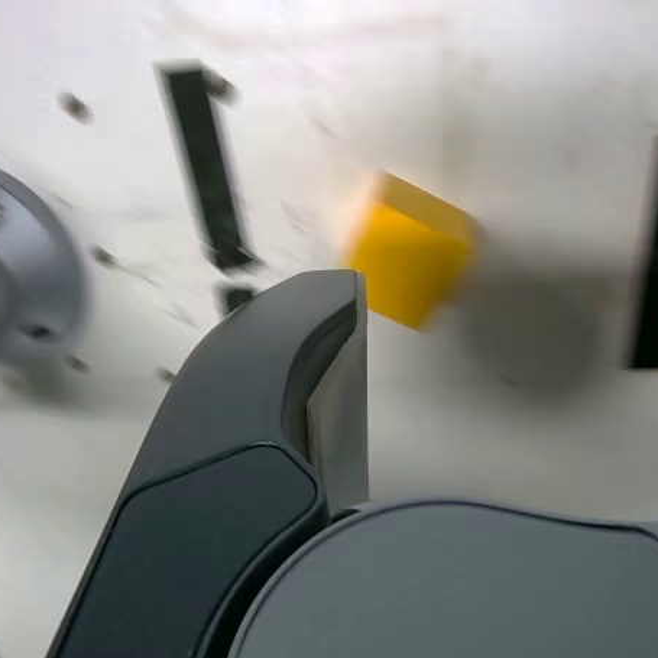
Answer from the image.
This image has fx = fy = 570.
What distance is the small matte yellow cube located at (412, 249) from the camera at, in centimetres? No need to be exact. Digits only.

20

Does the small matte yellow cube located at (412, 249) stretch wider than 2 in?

Nope

